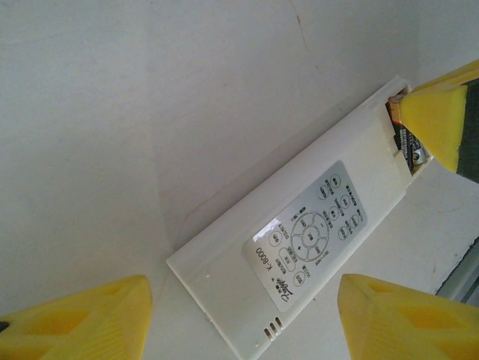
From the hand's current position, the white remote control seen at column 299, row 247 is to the right.
